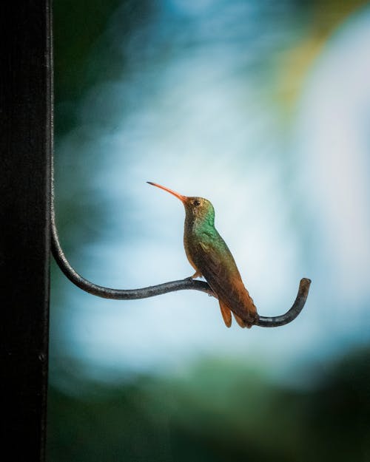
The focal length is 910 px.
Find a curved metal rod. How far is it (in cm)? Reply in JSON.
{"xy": [159, 287], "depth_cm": 46.1}
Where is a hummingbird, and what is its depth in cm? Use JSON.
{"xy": [214, 259], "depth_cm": 55.9}
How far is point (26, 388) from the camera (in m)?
0.420
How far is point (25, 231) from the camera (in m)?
0.421
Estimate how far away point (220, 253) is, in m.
0.560
